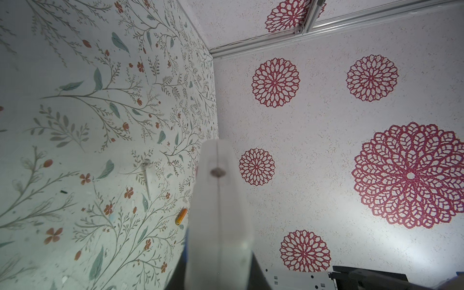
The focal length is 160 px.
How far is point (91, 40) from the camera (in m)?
0.21
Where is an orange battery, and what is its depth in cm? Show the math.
Position in the image: (182, 213)
Edge pixels: (176, 224), (185, 208)
Size in pixels = sqrt((185 - 176)**2 + (224 - 208)**2) = 18 px
Physical size ~ 4.2 cm
Distance from the camera = focal length * physical size / size in pixels = 160 * 4.2 / 18 = 37.3 cm
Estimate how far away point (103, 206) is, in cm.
20.7
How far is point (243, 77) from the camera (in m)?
0.79
